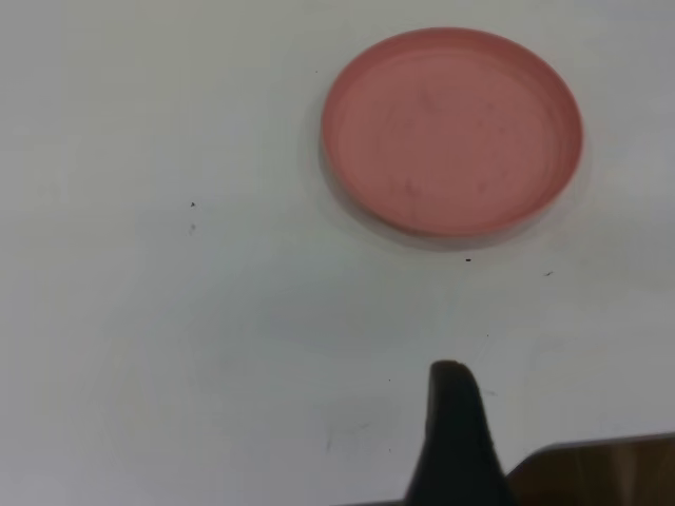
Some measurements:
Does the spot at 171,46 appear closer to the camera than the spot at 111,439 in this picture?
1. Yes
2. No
2.
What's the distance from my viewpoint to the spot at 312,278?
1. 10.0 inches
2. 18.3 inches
2.
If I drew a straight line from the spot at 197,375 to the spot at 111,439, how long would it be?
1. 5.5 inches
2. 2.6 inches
2.
